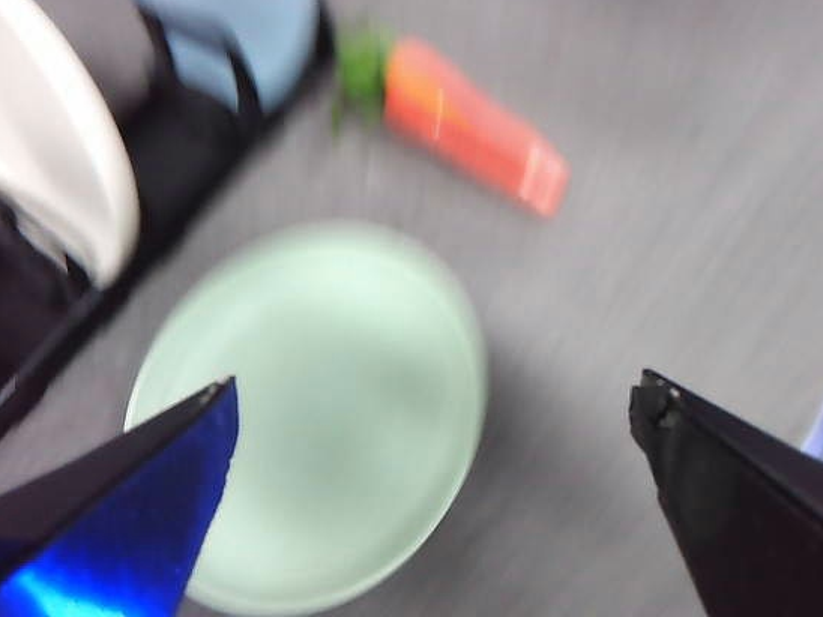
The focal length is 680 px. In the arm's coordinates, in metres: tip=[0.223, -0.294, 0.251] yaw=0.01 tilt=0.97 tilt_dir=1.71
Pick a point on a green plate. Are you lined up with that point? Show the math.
Green plate: pixel (346, 335)
Going straight down, the gripper lands at: (537, 592)
Offset right in the picture: about -0.100 m
Offset up in the picture: about 0.141 m
Picture right, in the arm's axes = (cos(yaw), sin(yaw)) = (cos(0.01), sin(0.01)) = (1.000, 0.010)
Picture up, in the arm's axes = (-sin(yaw), cos(yaw)) = (-0.010, 1.000)
Move = offset right * picture right + offset up * picture up = -0.100 * (1.000, 0.010) + 0.141 * (-0.010, 1.000) = (-0.101, 0.140) m
Target = tip + move = (0.223, -0.294) + (-0.101, 0.140) = (0.122, -0.154) m
Distance to move = sqrt((-0.101)^2 + 0.140^2) = 0.173 m
Lined up (within 0.02 m)? 0.173 >= 0.02, so no
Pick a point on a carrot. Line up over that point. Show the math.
Carrot: pixel (400, 83)
Going straight down, the gripper lands at: (537, 592)
Offset right in the picture: about -0.057 m
Offset up in the picture: about 0.297 m
Picture right, in the arm's axes = (cos(yaw), sin(yaw)) = (cos(0.01), sin(0.01)) = (1.000, 0.010)
Picture up, in the arm's axes = (-sin(yaw), cos(yaw)) = (-0.010, 1.000)
Move = offset right * picture right + offset up * picture up = -0.057 * (1.000, 0.010) + 0.297 * (-0.010, 1.000) = (-0.060, 0.296) m
Target = tip + move = (0.223, -0.294) + (-0.060, 0.296) = (0.163, 0.002) m
Distance to move = sqrt((-0.060)^2 + 0.296^2) = 0.302 m
Already lined up (within 0.02 m)? 0.302 >= 0.02, so no
